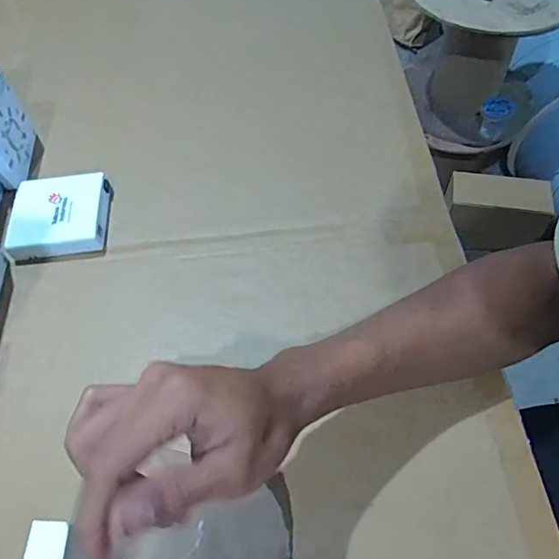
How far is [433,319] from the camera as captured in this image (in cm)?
34.3

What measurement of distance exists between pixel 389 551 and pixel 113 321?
28.5cm

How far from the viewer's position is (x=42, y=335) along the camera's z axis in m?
0.44

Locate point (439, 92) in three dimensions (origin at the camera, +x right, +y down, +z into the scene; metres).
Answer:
(0.380, -0.444, 1.152)

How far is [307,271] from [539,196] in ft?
2.62

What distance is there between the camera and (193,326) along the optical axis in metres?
0.45

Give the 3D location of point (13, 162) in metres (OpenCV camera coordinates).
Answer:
(-0.274, -0.121, 0.524)

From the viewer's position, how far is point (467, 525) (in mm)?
352

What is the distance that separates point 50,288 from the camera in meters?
0.47

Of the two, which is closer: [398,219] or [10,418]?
[10,418]

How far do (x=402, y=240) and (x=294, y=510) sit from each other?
0.25 meters

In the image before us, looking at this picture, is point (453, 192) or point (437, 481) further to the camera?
point (453, 192)

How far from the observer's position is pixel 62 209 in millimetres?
494

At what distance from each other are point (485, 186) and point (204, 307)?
808 mm

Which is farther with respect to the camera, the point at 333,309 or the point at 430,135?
the point at 430,135

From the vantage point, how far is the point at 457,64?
3.633 feet

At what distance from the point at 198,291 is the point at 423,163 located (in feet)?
0.89

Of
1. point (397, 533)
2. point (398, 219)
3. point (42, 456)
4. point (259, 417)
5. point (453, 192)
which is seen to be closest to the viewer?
point (259, 417)

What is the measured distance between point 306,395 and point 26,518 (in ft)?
0.78

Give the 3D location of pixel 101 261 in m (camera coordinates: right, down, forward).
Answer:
(-0.169, -0.018, 0.483)

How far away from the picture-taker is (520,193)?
103.4 centimetres

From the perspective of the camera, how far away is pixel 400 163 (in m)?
0.54

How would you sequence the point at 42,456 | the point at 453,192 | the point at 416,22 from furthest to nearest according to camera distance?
1. the point at 416,22
2. the point at 453,192
3. the point at 42,456
